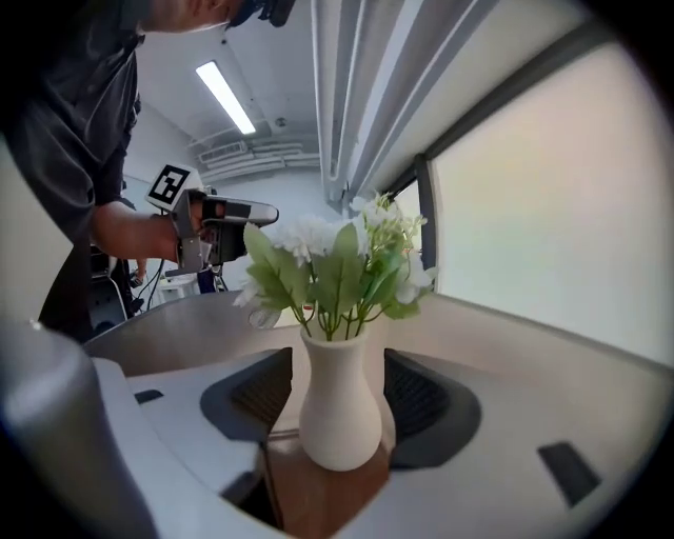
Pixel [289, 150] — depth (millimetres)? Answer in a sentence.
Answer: Pixel [289, 150] has a depth from the camera of 2247 mm.
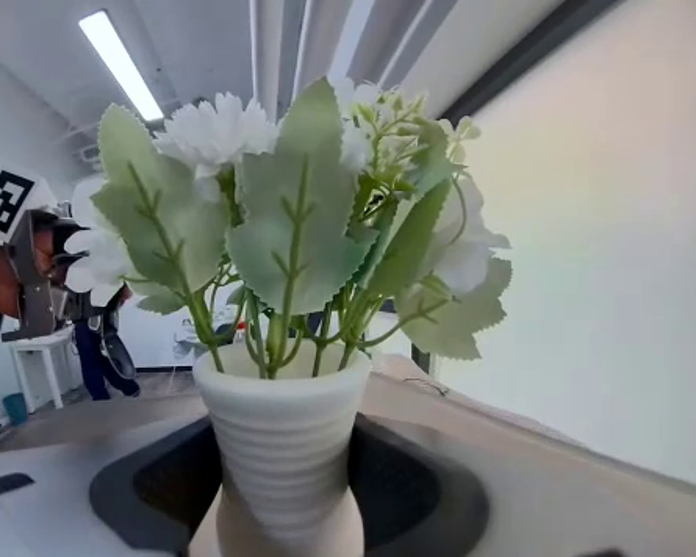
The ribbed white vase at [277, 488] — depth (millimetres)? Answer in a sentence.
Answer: The ribbed white vase at [277, 488] has a depth from the camera of 63 mm.
